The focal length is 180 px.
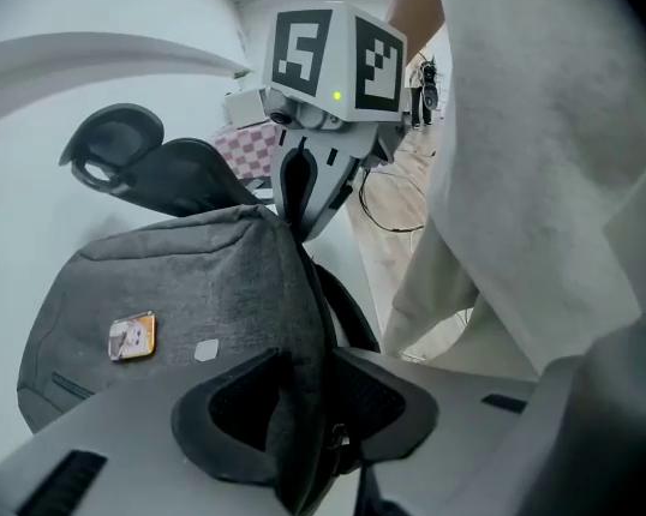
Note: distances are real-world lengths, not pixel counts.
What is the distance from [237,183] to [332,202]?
377 mm

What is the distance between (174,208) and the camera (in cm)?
53.6

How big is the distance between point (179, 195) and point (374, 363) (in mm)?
636

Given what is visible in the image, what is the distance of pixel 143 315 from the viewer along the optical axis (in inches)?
5.12

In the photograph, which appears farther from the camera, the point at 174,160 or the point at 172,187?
the point at 172,187

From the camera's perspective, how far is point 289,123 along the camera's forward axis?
0.12 m

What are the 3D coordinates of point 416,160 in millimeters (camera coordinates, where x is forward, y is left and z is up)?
(1928, -1126, 1158)

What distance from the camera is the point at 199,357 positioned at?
4.25 inches

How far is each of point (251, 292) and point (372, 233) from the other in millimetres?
1175

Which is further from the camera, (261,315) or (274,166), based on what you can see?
(274,166)

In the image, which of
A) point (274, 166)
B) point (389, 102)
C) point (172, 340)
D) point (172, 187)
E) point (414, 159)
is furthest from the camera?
point (414, 159)

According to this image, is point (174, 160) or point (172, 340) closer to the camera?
point (172, 340)

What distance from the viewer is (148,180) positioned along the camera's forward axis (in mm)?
310

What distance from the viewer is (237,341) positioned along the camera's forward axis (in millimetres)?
115

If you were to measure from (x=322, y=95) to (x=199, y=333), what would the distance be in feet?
0.60

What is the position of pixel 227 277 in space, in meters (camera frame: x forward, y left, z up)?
(0.141, 0.081, -0.017)

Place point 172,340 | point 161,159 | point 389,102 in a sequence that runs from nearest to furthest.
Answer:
point 389,102
point 172,340
point 161,159

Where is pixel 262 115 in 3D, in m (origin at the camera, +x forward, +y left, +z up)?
(1.046, 0.403, 1.013)

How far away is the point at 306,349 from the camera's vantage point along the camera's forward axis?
0.10 m

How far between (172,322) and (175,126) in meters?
1.35

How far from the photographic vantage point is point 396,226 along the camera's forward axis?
1254mm

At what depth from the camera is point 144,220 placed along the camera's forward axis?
0.56 meters
